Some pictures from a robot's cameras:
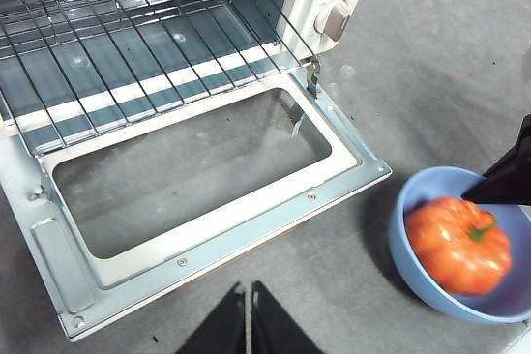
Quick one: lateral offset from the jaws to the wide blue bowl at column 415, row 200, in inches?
6.1 inches right
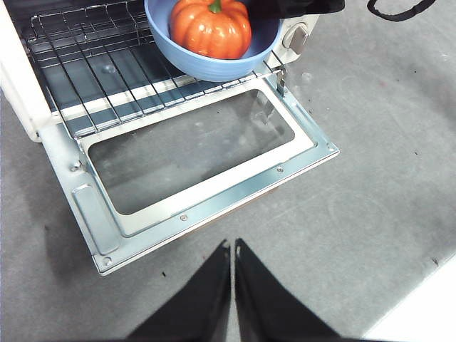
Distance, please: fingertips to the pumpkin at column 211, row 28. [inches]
About 9.4 inches
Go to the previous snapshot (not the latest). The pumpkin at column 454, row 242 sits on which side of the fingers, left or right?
Right
